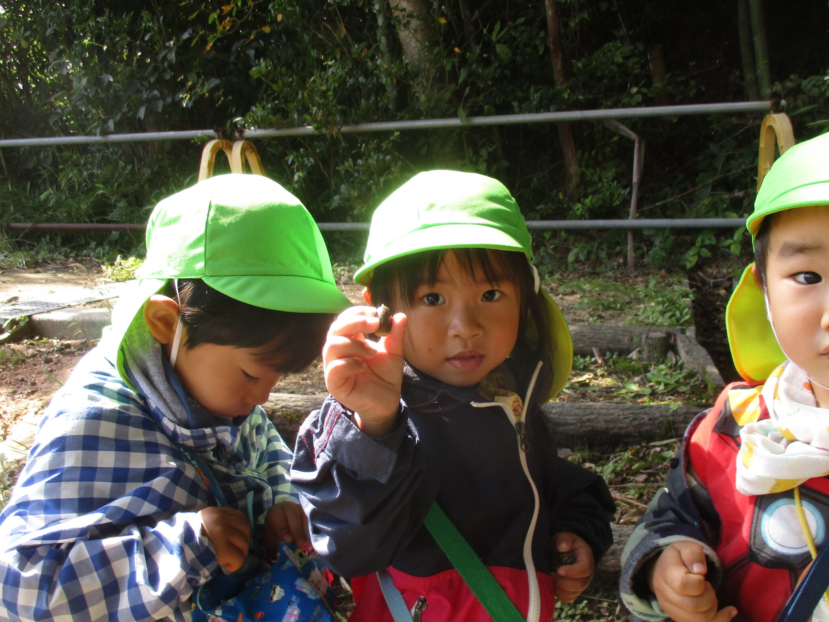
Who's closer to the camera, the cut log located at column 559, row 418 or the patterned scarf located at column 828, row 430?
the patterned scarf

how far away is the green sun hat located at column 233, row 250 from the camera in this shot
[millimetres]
roughly 819 millimetres

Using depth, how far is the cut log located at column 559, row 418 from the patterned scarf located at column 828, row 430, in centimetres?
roughly 73.1 centimetres

